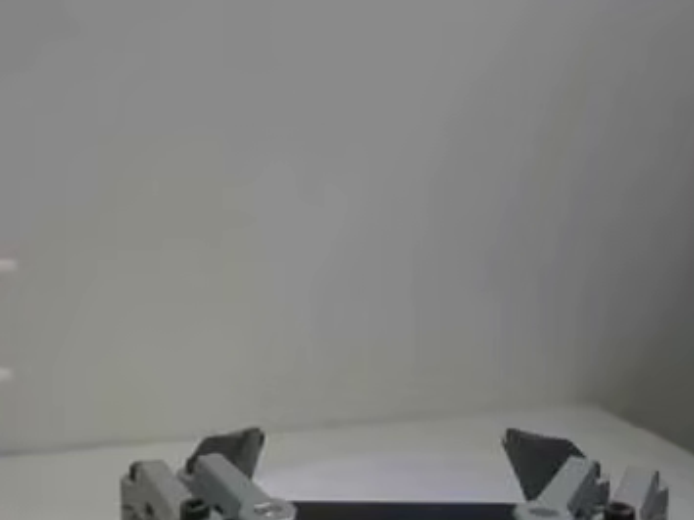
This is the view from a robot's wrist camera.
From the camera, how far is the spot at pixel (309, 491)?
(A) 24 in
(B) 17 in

B

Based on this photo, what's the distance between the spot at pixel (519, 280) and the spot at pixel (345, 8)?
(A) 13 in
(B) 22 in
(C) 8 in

A

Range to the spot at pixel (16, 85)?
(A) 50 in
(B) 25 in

B

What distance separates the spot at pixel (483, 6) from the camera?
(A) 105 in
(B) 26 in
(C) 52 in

B

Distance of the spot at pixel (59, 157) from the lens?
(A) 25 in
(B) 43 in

A

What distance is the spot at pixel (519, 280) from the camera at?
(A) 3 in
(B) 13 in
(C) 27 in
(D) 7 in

C

